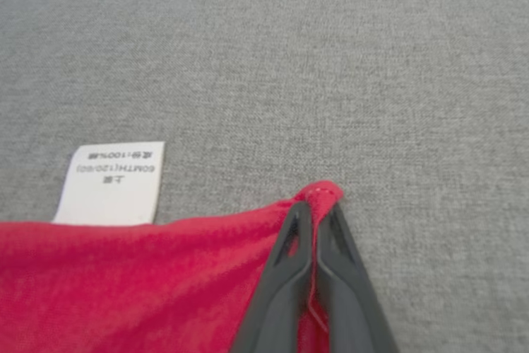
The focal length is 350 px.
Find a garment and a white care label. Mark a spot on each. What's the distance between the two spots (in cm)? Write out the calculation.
Garment: at (22, 313), depth ≈ 8.2 cm
White care label: at (109, 194), depth ≈ 10.0 cm
Offset in the image plane ≈ 3.0 cm
Depth offset = 10.0 − 8.2 = 1.8 cm
Total distance = √(offset in the image plane² + depth offset²) = √(3.0² + 1.8²) = 3.5 cm
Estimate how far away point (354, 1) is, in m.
0.160
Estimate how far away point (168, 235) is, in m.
0.091
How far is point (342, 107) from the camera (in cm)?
11.7
